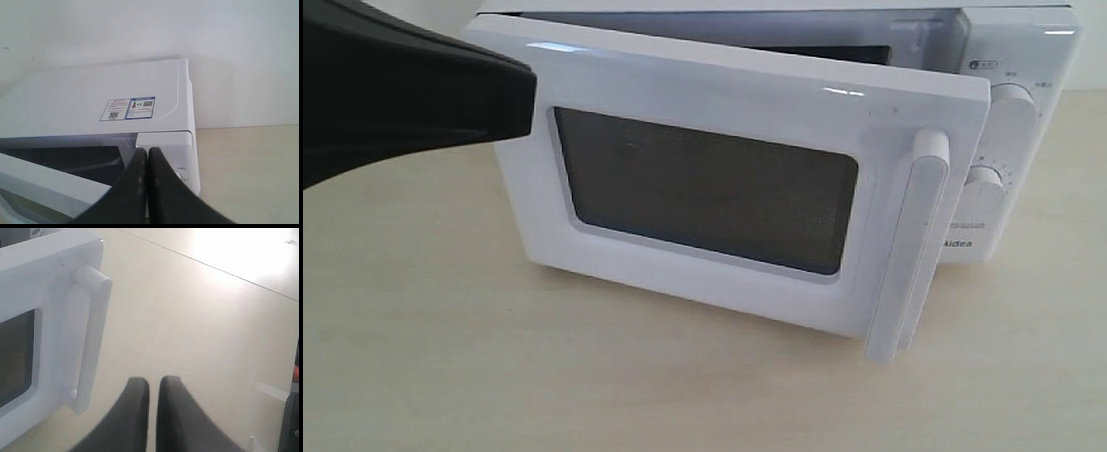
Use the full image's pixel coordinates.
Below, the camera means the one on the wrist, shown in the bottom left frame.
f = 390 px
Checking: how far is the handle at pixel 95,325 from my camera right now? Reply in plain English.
The distance between the lens and the handle at pixel 95,325 is 0.383 metres.
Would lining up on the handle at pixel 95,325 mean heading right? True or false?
False
